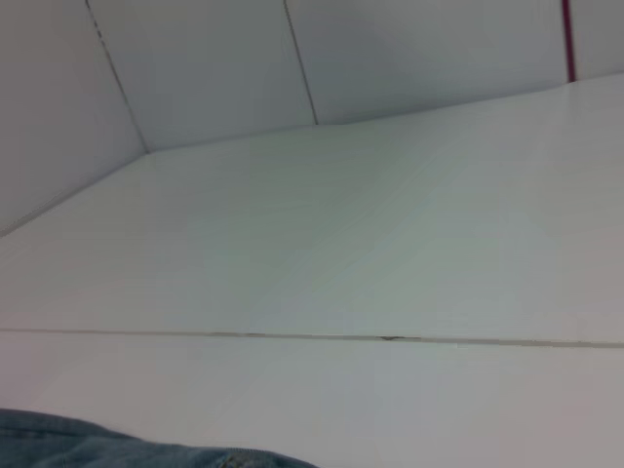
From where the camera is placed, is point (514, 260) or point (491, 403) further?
point (514, 260)

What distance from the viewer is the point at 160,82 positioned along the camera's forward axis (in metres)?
1.020

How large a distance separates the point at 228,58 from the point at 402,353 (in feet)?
2.271

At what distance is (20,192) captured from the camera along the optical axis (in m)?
0.932

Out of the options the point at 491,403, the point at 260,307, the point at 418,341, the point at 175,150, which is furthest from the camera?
the point at 175,150

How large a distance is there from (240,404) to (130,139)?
850 millimetres

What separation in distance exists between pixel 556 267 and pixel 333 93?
561 millimetres

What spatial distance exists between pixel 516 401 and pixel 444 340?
7.1cm

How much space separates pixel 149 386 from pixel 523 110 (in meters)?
0.566

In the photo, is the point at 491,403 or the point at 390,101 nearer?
the point at 491,403

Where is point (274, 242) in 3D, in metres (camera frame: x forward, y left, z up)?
(0.597, 0.044, -0.007)

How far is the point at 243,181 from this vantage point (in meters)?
0.827

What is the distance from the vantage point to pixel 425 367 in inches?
13.84

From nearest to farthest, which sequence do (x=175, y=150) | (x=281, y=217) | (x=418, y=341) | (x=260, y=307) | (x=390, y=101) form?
1. (x=418, y=341)
2. (x=260, y=307)
3. (x=281, y=217)
4. (x=390, y=101)
5. (x=175, y=150)

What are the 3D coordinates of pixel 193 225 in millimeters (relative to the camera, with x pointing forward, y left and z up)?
(723, 153, 12)

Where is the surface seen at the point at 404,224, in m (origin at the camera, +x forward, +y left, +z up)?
(0.546, -0.080, 0.010)

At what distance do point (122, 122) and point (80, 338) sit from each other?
0.662 metres

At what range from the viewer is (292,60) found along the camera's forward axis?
0.893 meters

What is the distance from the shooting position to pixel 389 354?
37.3 cm

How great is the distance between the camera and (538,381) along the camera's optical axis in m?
0.315

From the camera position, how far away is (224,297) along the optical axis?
0.516 meters

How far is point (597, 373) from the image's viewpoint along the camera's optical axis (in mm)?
308
